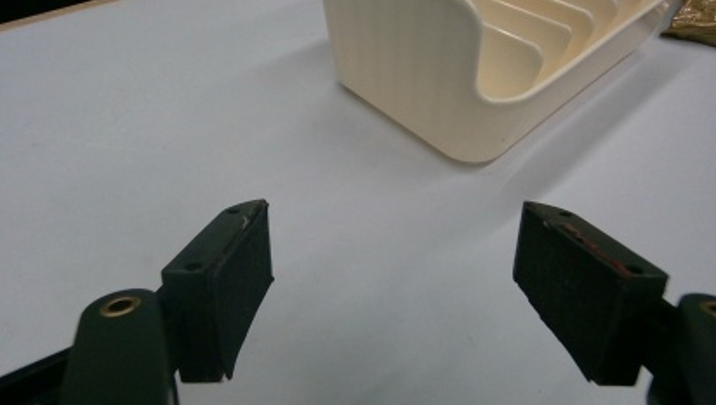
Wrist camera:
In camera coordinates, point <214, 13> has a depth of 34.0 centimeters.
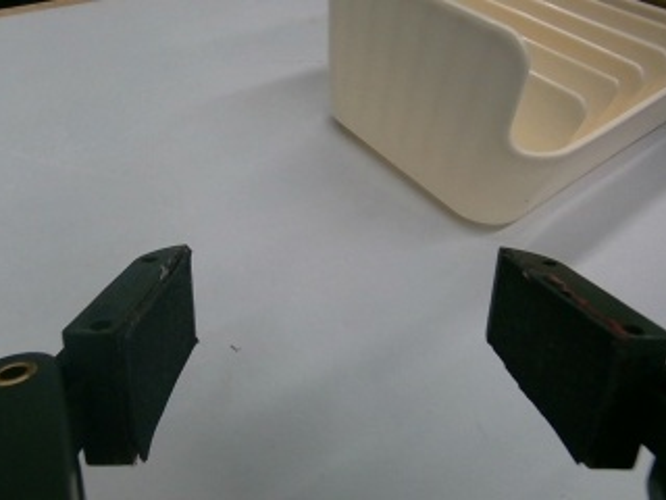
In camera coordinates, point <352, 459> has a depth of 14.7 centimeters.
